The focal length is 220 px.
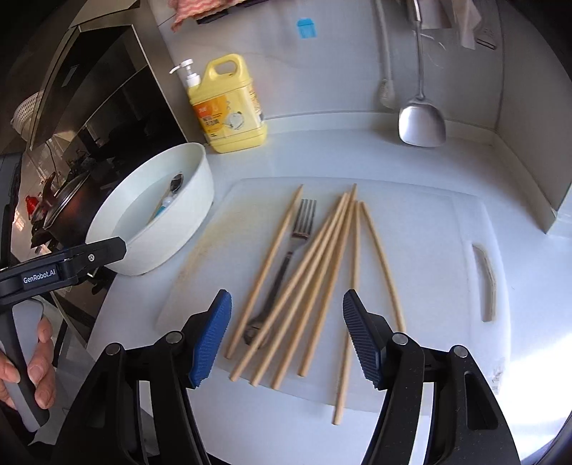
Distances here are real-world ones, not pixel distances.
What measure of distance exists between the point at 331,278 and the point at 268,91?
42.9cm

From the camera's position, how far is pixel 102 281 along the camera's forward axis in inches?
12.73

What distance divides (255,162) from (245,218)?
16.6 cm

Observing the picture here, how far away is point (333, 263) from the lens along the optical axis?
218mm

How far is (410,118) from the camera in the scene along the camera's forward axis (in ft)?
0.978

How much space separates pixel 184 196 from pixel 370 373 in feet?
0.922

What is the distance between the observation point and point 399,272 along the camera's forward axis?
0.643 feet

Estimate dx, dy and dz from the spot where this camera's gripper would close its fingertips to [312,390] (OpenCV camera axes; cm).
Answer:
(2.0, 8.3, 2.3)

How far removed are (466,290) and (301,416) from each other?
0.195 m

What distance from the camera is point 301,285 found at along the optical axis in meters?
0.208

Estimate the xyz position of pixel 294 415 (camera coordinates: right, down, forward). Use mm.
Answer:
(6, 142, 142)

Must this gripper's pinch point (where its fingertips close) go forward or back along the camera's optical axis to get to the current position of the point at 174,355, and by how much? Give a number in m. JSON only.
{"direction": "back", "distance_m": 0.064}

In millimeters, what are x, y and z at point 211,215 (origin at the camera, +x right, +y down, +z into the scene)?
(-121, -46, 335)

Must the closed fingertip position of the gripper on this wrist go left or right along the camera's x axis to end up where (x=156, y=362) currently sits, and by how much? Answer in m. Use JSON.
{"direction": "left", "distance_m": 0.046}

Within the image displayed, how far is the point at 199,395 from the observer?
168 mm

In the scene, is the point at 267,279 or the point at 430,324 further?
the point at 267,279

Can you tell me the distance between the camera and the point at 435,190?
0.250 meters

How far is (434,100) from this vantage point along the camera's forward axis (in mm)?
304

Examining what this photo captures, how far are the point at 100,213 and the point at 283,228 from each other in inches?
15.90

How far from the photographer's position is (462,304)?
157 millimetres

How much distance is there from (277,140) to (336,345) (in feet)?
1.394

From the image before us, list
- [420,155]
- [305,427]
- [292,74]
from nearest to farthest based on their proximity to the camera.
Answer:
[305,427]
[420,155]
[292,74]

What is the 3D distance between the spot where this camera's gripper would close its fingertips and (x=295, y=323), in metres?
0.071

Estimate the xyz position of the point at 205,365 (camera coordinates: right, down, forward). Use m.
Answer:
(-0.032, 0.047, 0.072)

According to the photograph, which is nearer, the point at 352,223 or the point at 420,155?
the point at 352,223

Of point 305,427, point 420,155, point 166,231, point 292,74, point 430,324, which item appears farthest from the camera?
point 292,74

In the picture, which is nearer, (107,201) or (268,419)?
(268,419)
